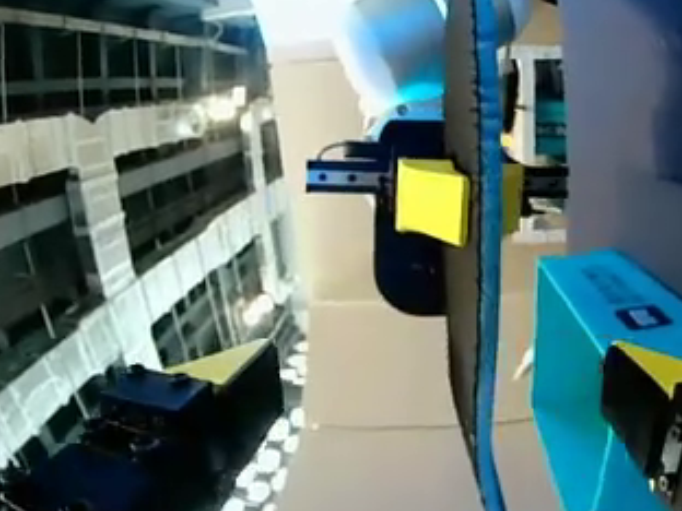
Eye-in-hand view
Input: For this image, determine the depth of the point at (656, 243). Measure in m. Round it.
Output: 0.51
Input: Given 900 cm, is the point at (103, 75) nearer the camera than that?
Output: Yes.
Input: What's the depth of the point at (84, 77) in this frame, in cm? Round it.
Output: 462
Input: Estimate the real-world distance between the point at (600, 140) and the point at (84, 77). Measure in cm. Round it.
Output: 561
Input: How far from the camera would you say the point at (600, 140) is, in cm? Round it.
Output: 69
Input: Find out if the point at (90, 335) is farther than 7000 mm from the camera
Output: No.
